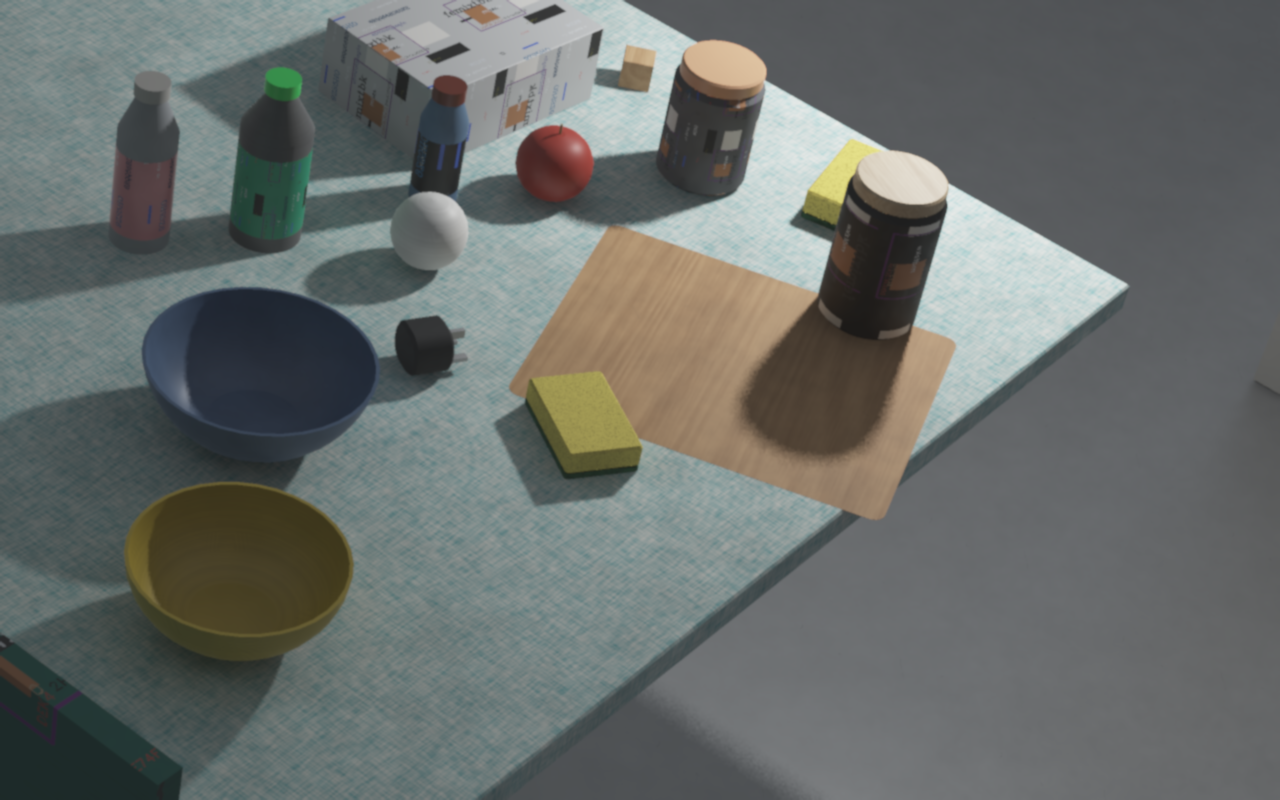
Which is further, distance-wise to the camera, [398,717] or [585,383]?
[585,383]

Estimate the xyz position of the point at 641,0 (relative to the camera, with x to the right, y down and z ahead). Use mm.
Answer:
(2, -563, 4264)

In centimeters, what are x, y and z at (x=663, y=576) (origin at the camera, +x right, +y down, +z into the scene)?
(1.8, 13.7, 234.6)

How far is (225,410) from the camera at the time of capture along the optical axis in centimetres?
240.1

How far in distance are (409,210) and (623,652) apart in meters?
0.490

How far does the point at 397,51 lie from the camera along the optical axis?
2.709 metres

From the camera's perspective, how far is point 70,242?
254.0 centimetres

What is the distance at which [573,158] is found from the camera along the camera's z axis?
2.672 metres

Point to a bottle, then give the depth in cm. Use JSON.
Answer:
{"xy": [441, 139], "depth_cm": 262.2}

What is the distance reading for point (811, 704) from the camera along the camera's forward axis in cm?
320.7

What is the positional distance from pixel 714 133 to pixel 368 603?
0.653m

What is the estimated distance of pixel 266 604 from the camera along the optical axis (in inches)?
88.07

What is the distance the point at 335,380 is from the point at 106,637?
1.087 feet

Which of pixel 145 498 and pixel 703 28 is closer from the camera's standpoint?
pixel 145 498

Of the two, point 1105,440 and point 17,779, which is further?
point 1105,440

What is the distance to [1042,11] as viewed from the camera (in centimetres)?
444.1

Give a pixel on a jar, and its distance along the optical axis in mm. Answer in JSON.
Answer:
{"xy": [711, 118], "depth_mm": 2702}

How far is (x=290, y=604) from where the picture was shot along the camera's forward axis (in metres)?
2.239

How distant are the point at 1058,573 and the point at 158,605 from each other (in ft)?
5.075
